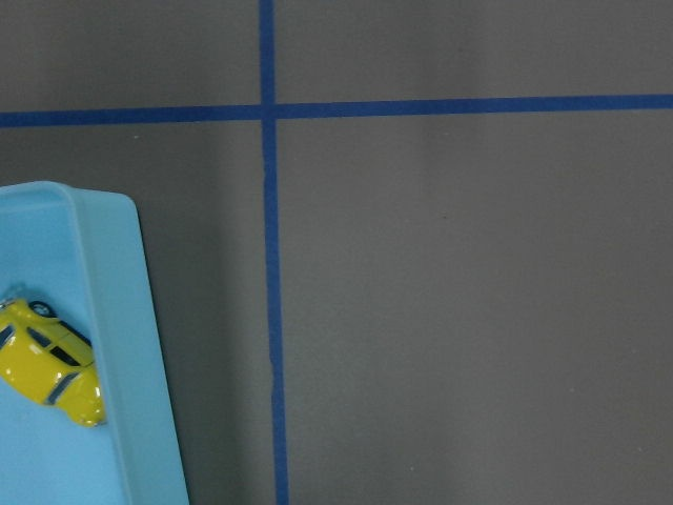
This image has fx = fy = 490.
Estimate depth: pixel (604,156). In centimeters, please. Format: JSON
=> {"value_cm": 34.8}
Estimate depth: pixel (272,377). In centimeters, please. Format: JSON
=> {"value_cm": 37.1}
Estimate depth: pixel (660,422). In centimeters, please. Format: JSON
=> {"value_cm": 38.4}
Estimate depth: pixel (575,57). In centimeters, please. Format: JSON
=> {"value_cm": 33.6}
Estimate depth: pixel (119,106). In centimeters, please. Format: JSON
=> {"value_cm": 33.7}
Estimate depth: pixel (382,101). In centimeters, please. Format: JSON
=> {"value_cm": 33.9}
